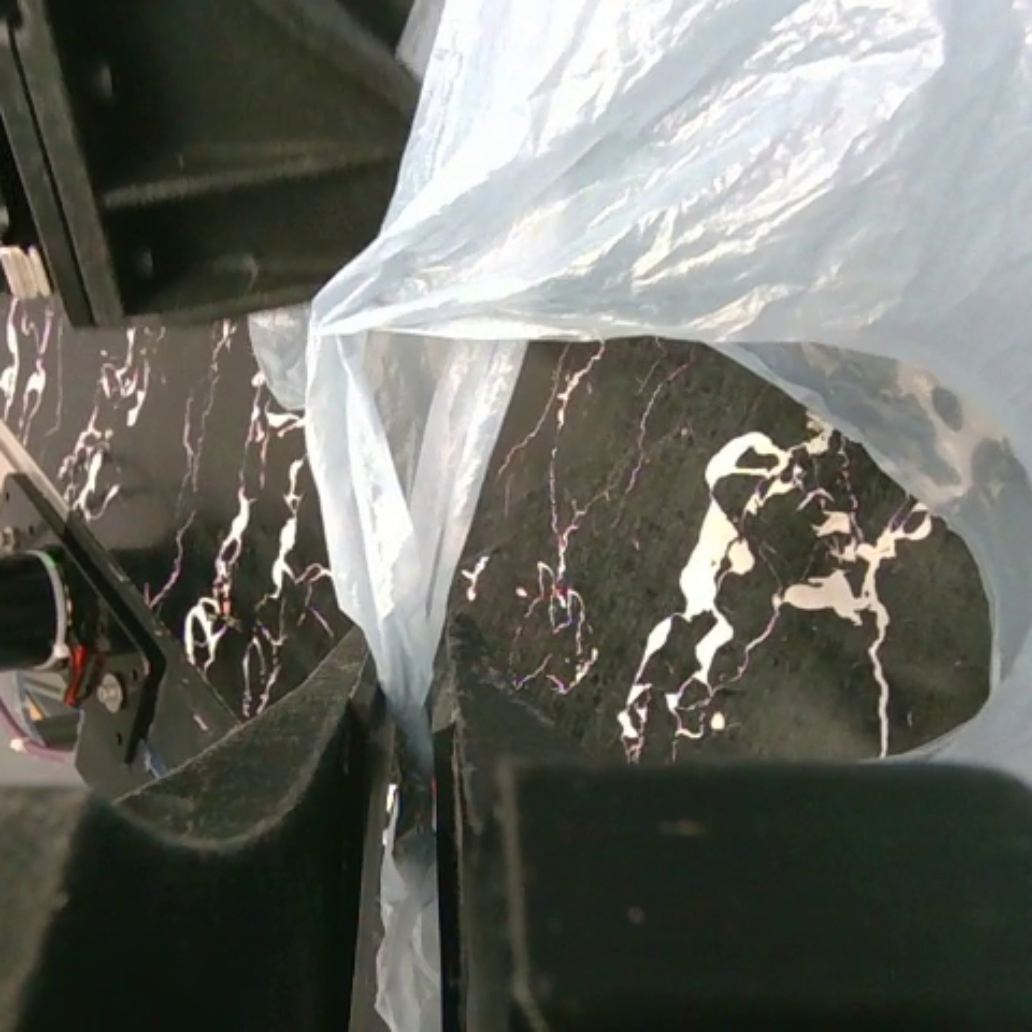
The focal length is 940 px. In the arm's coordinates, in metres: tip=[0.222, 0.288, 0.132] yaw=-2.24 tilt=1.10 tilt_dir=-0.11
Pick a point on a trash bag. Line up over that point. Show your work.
Trash bag: pixel (990, 209)
Where the gripper would land: (760, 591)
Error right in the image ≈ 0.056 m
Error up in the image ≈ 0.079 m
Image right, in the arm's axes = (cos(yaw), sin(yaw)) = (cos(-2.24), sin(-2.24)) = (-0.620, -0.784)
Image up, in the arm's axes = (-sin(yaw), cos(yaw)) = (0.784, -0.620)
Move = error right × image right + error up × image up = 0.056 × (-0.620, -0.784) + 0.079 × (0.784, -0.620) = (0.027, -0.093) m
Target = tip + move = (0.222, 0.288) + (0.027, -0.093) = (0.249, 0.195) m
Length of the move = √(0.027² + (-0.093)²) = 0.097 m
Lined up before moving (within 0.02 m)? 0.097 ≥ 0.02, so no
